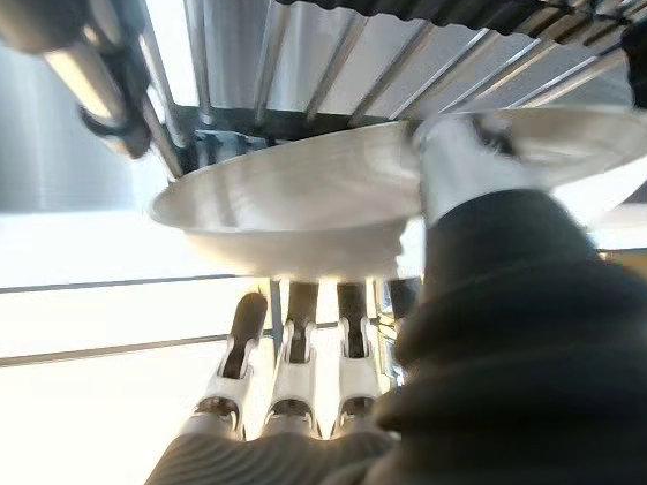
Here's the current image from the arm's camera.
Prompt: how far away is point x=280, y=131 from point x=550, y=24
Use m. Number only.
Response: 0.154

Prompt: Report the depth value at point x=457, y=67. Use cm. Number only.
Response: 19.3

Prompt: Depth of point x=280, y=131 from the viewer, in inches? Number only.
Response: 9.5

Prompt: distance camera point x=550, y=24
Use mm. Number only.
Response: 156

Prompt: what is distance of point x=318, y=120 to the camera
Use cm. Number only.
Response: 23.5

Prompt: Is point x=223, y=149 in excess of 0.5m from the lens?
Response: no

